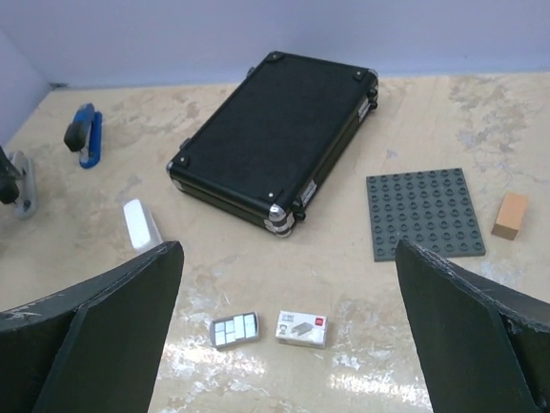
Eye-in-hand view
How far back from the lens is point (x=11, y=7)? Answer in a sentence.

The camera sees point (x=11, y=7) at a depth of 74.2cm.

Point (x=154, y=11) is how far from the camera? Answer in a sentence.

Point (x=154, y=11) appears at a camera distance of 67.7cm.

Which sits further from the lens, point (x=456, y=0) or point (x=277, y=326)? Answer in a sentence.

Of point (x=277, y=326) and point (x=456, y=0), the one with the larger depth is point (x=456, y=0).

Point (x=419, y=191) is how far from the camera? Answer in a sentence.

Point (x=419, y=191) lies at roughly 48.5cm from the camera.

